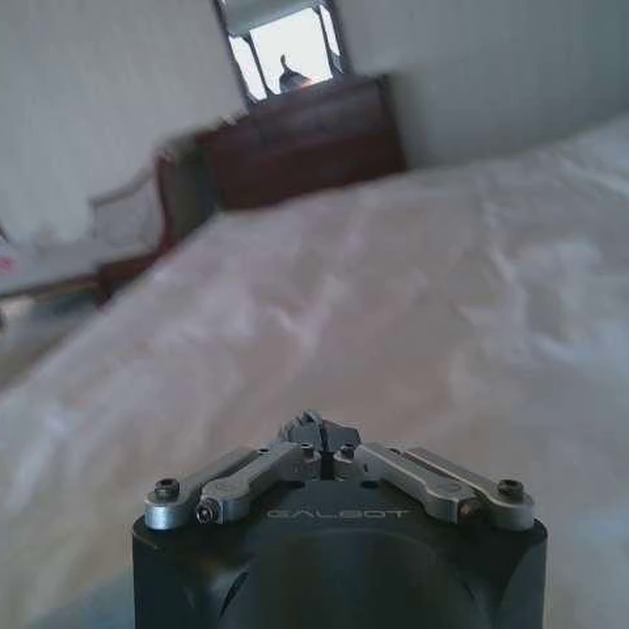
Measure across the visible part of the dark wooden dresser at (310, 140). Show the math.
True size: about 113.3 cm
Edge pixels: (207, 166), (394, 119)
Size in pixels = sqrt((394 - 207)^2 + (166 - 119)^2) = 193 px
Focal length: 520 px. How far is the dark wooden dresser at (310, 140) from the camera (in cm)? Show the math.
Distance = focal length * true size / size in pixels = 520 * 113.3 / 193 = 305.3 cm
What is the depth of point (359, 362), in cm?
62.4
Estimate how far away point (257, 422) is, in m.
0.58
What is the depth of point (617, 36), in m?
2.80
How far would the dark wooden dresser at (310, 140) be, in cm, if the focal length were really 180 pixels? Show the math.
Distance = focal length * true size / size in pixels = 180 * 113.3 / 193 = 105.7 cm
